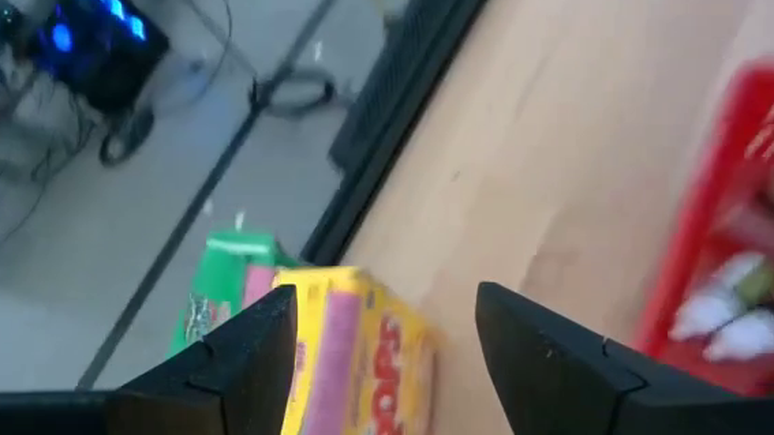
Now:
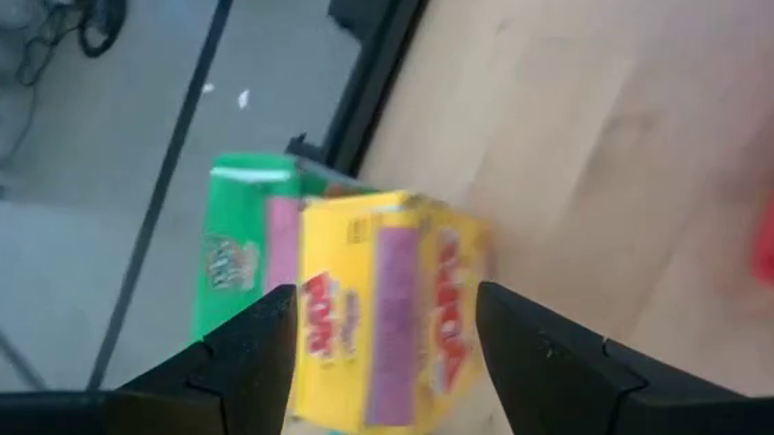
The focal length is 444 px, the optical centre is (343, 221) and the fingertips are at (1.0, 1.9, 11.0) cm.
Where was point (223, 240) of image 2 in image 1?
[204, 298]
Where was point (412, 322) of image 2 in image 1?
[350, 376]
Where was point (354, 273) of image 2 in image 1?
[309, 324]
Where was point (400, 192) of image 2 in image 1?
[352, 267]
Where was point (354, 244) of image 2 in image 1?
[312, 300]
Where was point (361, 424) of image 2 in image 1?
out of view
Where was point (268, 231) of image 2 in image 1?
[242, 293]
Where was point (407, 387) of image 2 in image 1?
[339, 431]
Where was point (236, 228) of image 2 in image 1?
[217, 290]
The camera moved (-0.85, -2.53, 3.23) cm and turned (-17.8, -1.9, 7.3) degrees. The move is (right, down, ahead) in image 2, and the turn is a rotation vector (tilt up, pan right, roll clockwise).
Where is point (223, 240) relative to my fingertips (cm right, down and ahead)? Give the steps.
Same point in image 1: (204, 298)
Lens distortion: small
With the camera's turn undone = (204, 298) rotated by (17.8, 1.9, -7.3) degrees = (223, 175)
Parallax in y = 175 - 240 = -65 px
Pixels from centre = 175 - 221 = -46 px
Depth = (focal length * move down - pixels from centre * move ahead) / parallax = (444 * (-2.53) - (-46) * 3.23) / (-65) = (-1123.32 - (-148.58)) / (-65) = -974.74 / (-65) = 15.0 cm
Right of the camera = (x - centre x) * depth / focal length = (223 - 343) * 15.0 / 444 = -4.1 cm
Down from the camera = (y - centre y) * depth / focal length = (240 - 221) * 15.0 / 444 = 0.6 cm
Offset = (right, down, depth) - fingertips = (-4.1, 0.6, 15.0) - (1.0, 1.9, 11.0) = (-5.1, -1.3, 4.0) cm
If I closed now, would that point be between the fingertips? no
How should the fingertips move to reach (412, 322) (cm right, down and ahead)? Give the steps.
Same point in image 1: (350, 376)
Lens distortion: small
With the camera's turn undone = (350, 376) rotated by (17.8, 1.9, -7.3) degrees = (374, 230)
Parallax in y = 230 - 322 = -92 px
Pixels from centre = 230 - 221 = 9 px
Depth = (focal length * move down - pixels from centre * move ahead) / parallax = (444 * (-2.53) - 9 * 3.23) / (-92) = (-1123.32 - 29.07) / (-92) = -1152.39 / (-92) = 12.5 cm
Right of the camera = (x - centre x) * depth / focal length = (412 - 343) * 12.5 / 444 = 1.9 cm
Down from the camera = (y - centre y) * depth / focal length = (322 - 221) * 12.5 / 444 = 2.8 cm
Offset = (right, down, depth) - fingertips = (1.9, 2.8, 12.5) - (1.0, 1.9, 11.0) = (0.9, 0.9, 1.5) cm
If I closed now, would that point be between the fingertips? maybe
